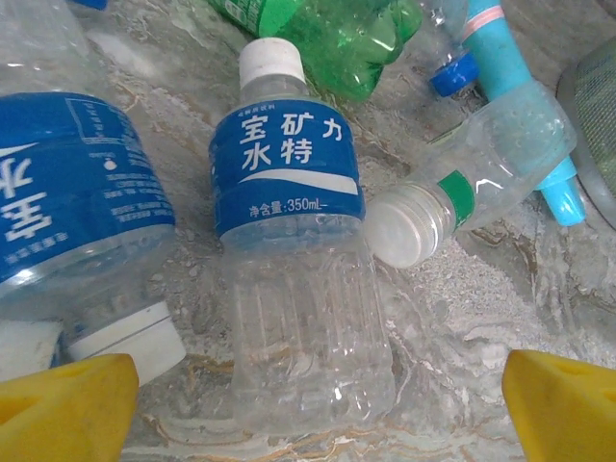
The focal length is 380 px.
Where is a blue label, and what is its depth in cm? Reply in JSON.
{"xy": [283, 159], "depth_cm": 13.5}
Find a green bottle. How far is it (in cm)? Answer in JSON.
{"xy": [347, 38], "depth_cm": 18.5}
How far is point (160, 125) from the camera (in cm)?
18.2
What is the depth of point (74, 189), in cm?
10.1
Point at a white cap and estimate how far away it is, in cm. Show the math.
Location: (146, 334)
Opposite edges: (114, 322), (144, 382)
Apparent size = √((144 − 114)² + (382 − 322)²) = 67 px
True size ≈ 2.0 cm
Distance from the camera = focal length × true size ÷ apparent size = 380 × 2.0 ÷ 67 = 11.3 cm
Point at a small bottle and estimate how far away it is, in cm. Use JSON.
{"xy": [313, 370], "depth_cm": 12.4}
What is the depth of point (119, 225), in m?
0.107
